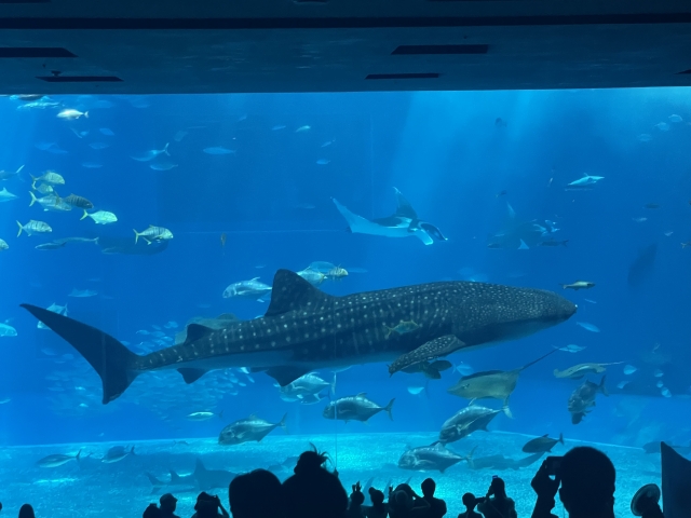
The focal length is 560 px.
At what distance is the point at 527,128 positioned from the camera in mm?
27781

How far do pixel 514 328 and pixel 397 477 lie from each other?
571 cm

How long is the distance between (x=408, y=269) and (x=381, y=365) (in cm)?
1148

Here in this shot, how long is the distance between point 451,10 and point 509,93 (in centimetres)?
2926

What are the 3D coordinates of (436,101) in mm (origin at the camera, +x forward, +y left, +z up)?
(31766, -5202, 8957)

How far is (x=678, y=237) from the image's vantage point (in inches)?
805

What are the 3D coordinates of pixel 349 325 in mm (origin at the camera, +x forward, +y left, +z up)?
(5309, -36, -633)

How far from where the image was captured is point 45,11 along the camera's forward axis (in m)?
3.89

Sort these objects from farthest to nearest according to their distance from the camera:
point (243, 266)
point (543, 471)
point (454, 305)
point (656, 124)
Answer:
point (243, 266) > point (656, 124) > point (454, 305) > point (543, 471)

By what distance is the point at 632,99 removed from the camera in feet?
75.4

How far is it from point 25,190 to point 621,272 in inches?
1123

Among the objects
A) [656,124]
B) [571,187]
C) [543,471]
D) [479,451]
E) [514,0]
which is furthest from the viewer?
[656,124]

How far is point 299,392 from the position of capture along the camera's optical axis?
10.1 m

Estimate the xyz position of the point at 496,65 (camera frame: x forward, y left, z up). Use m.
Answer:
(5.38, -1.45, 1.87)

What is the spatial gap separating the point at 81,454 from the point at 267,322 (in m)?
12.5

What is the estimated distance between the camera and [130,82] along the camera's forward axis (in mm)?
5762

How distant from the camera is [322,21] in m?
4.16

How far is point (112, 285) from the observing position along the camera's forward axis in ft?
87.8

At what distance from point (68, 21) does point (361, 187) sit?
2930 cm

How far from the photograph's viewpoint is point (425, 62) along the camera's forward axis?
519 cm

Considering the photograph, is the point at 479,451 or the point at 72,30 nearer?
the point at 72,30

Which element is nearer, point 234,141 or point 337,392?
point 337,392
